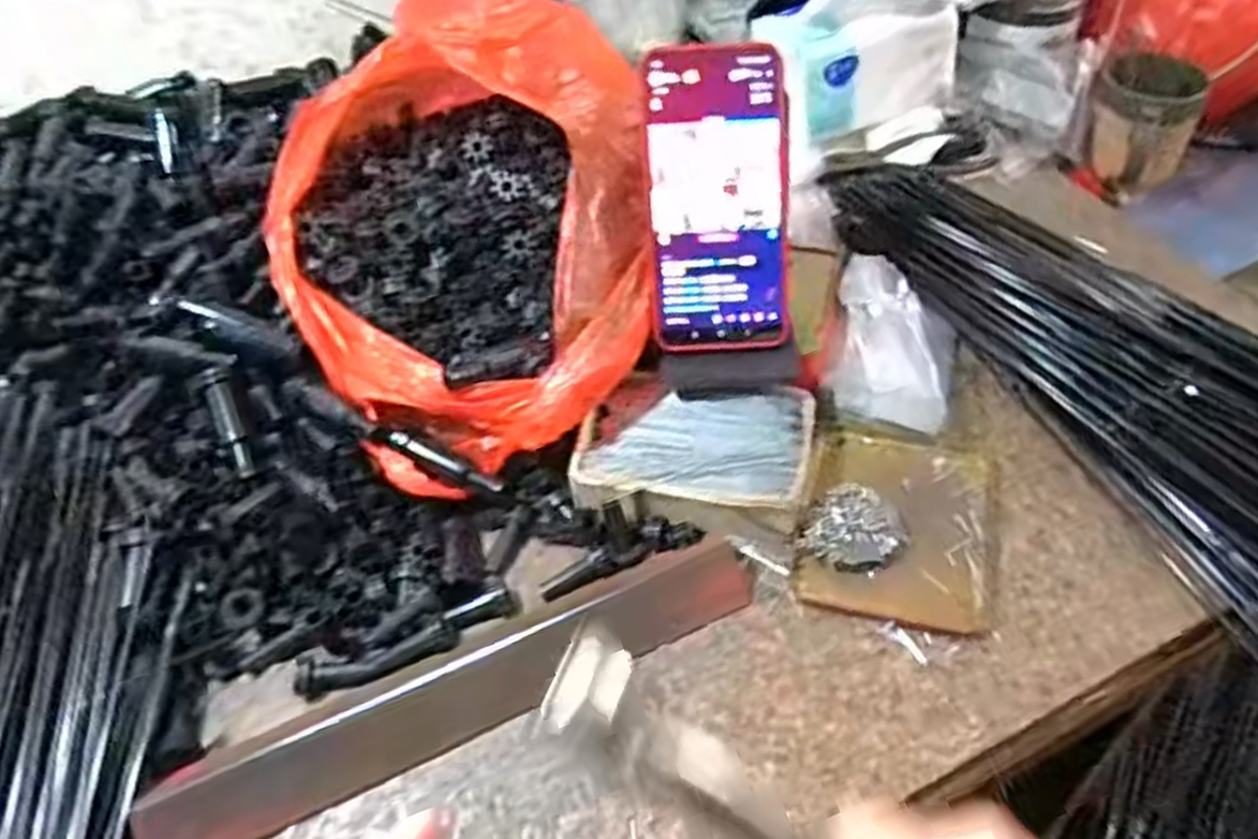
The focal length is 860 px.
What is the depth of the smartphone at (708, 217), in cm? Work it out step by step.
Edge pixels: (713, 44), (729, 350)
Real size across the view ≈ 17.1 cm
Apparent size = √((729 - 713)² + (350 - 44)²) = 306 px
Distance from the camera = focal length · real size / apparent size = 860 · 17.1 / 306 = 48.1 cm
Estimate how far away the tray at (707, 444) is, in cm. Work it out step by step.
Edge pixels: (577, 438), (810, 461)
Real size across the view ≈ 13.3 cm
Apparent size = √((810 - 577)² + (461 - 438)²) = 234 px
Distance from the camera = focal length · real size / apparent size = 860 · 13.3 / 234 = 48.9 cm
